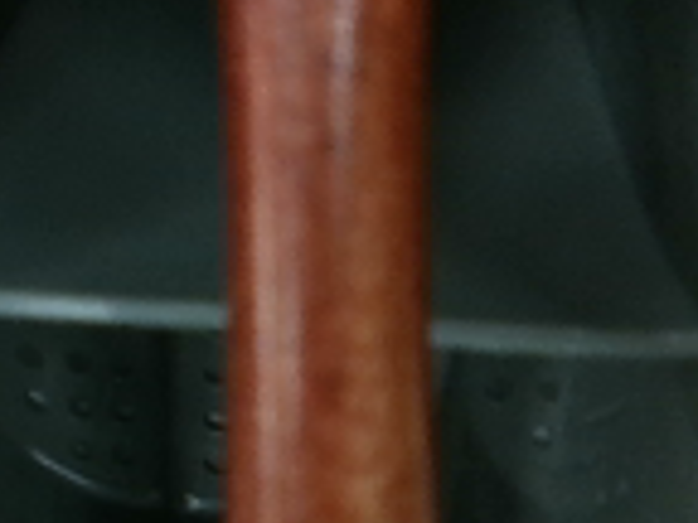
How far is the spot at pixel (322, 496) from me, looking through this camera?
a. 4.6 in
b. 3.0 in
b
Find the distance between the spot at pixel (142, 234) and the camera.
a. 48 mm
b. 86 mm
b
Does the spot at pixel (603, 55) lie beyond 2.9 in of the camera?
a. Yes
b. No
a
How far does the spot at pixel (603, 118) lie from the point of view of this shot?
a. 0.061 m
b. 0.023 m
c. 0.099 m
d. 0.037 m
c
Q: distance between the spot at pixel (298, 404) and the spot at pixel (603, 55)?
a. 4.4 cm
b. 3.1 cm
a
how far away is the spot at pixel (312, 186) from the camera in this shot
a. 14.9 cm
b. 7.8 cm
b
